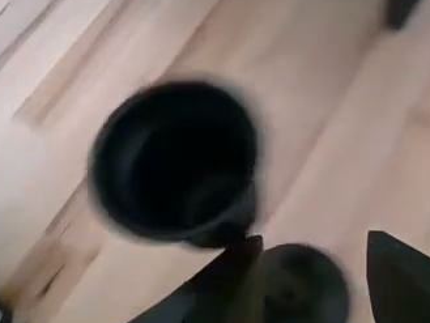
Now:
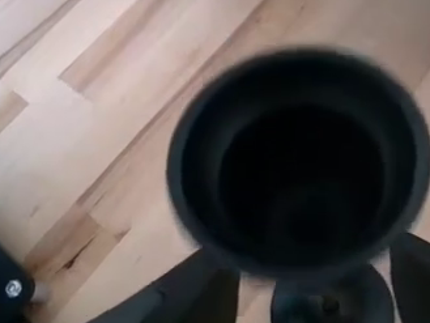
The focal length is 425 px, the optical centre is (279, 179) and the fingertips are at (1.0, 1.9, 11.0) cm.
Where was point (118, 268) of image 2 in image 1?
[94, 285]
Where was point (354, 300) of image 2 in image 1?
[308, 285]
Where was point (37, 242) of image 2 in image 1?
[10, 274]
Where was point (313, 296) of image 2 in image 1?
[273, 285]
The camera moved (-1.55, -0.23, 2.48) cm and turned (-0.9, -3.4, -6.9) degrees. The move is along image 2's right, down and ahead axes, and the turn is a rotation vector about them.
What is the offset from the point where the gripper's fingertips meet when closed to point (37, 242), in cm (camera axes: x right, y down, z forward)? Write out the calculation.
Match in image 1: (10, 274)
Lens distortion: small
Corrected for the turn = (10, 274) rotated by (0.9, 3.4, 6.9) degrees = (36, 234)
Disparity in y = 234 - 242 = -8 px, too small to triangulate
Depth by eye ≈ 28.6 cm
Right of the camera ≈ -16.5 cm
Down from the camera ≈ 4.3 cm
From the fingertips = (right, down, depth) - fingertips = (-16.5, 4.3, 28.6) - (1.0, 1.9, 11.0) = (-17.5, 2.4, 17.6) cm
Would the fingertips close on that exact spot? no
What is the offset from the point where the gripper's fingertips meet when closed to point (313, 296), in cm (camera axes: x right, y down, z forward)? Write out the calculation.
Match in image 1: (273, 285)
Lens distortion: small
Corrected for the turn = (273, 285) rotated by (0.9, 3.4, 6.9) degrees = (286, 278)
Disparity in x = 286 - 313 = -27 px
Pixels from centre = 286 - 279 = 7 px
Depth = (focal length · move right - pixels from centre · move ahead) / disparity = (425 · (-1.55) - 7 · 2.48) / (-27) = (-658.75 - 17.36) / (-27) = -676.11 / (-27) = 25.0 cm
Right of the camera = (x - centre x) · depth / focal length = (313 - 279) · 25.0 / 425 = 2.0 cm
Down from the camera = (y - centre y) · depth / focal length = (296 - 179) · 25.0 / 425 = 6.9 cm
From the fingertips = (right, down, depth) - fingertips = (2.0, 6.9, 25.0) - (1.0, 1.9, 11.0) = (1.0, 5.0, 14.0) cm
Would the fingertips close on that exact spot? no
